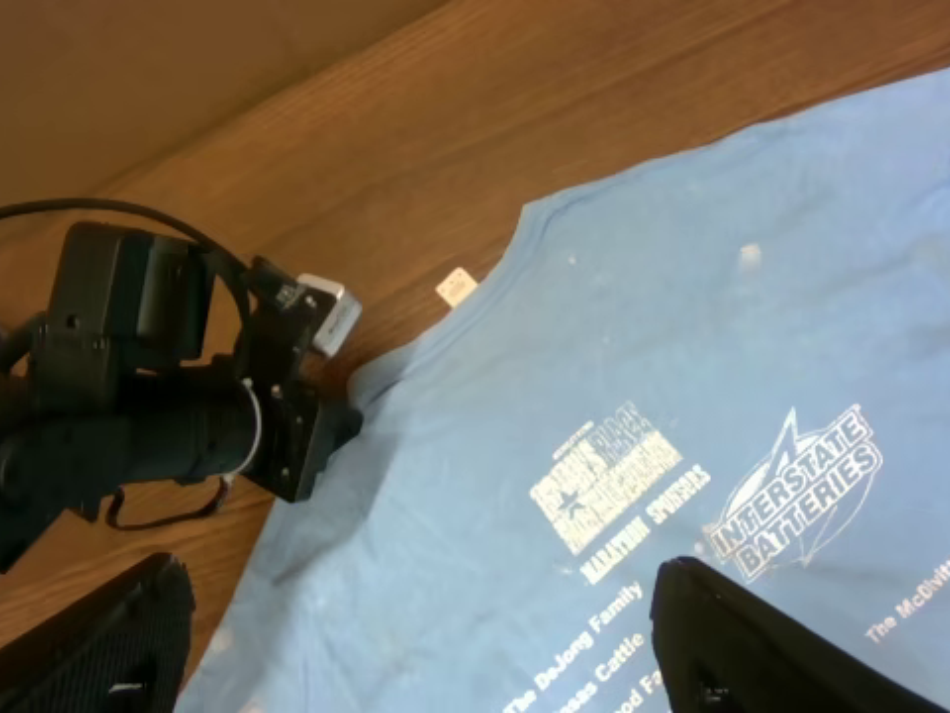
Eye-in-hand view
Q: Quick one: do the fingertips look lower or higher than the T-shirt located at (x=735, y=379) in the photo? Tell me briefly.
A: The fingertips are lower in the photo.
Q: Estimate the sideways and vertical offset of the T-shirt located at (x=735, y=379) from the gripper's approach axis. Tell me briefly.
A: It's 0.20 meters right and 0.11 meters down.
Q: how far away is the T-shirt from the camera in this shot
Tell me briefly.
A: Roughly 0.41 meters from the viewpoint.
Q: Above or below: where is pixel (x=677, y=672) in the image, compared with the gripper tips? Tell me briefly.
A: In the image, pixel (x=677, y=672) is below the gripper tips.
